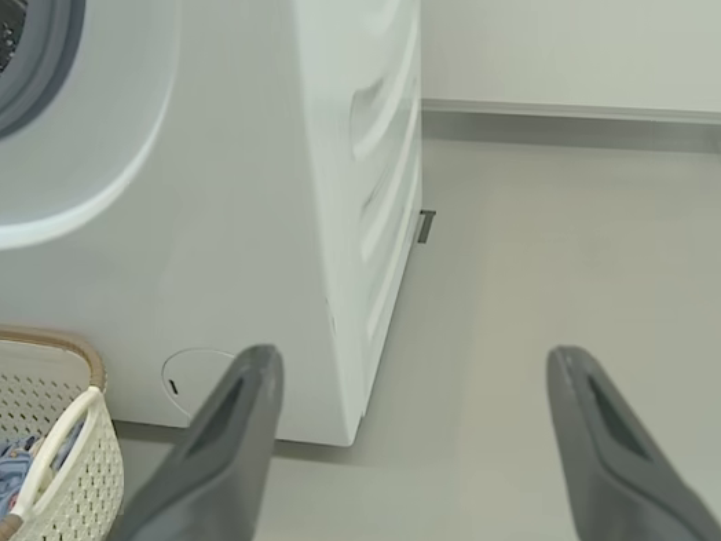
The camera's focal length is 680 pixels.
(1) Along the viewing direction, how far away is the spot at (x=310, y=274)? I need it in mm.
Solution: Roughly 481 mm.
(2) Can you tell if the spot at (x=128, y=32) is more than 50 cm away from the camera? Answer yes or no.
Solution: no
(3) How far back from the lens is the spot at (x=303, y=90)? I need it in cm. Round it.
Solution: It's about 41 cm away.
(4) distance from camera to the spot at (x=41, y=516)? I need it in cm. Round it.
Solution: That's 44 cm.
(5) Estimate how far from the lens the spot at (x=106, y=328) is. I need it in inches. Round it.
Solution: Somewhere near 22 in.
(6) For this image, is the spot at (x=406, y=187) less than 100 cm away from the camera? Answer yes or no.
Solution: yes
